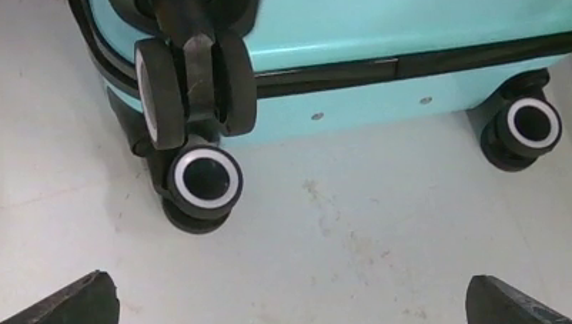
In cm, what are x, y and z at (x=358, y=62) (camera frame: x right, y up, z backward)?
(4.6, 6.2, -39.6)

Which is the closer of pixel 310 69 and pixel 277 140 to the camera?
pixel 310 69

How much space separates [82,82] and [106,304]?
0.393 metres

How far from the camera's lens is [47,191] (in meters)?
0.460

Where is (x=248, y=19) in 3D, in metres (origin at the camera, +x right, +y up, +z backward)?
(-0.019, 0.073, -0.324)

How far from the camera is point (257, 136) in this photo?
0.490 metres

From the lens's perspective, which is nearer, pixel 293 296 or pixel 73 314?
pixel 73 314

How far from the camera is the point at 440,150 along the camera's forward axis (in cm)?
54.5

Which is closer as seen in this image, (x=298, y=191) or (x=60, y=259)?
(x=60, y=259)

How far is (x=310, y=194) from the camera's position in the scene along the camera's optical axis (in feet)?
1.649

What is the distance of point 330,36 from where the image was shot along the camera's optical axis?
0.364 metres

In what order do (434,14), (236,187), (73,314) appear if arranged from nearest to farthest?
(73,314), (434,14), (236,187)

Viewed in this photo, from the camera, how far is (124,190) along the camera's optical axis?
473mm

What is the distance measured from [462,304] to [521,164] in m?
0.138

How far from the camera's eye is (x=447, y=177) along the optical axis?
1.755ft

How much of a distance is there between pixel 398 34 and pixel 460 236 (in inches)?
8.20

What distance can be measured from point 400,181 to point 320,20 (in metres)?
0.215

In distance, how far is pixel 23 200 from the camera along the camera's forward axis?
0.454 meters

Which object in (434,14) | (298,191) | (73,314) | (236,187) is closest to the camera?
(73,314)

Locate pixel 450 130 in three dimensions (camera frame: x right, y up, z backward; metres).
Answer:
(0.148, 0.027, -0.555)

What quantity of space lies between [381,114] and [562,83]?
0.216 metres

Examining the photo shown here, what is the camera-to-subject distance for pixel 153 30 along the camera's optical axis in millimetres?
311

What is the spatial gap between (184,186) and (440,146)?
0.789ft
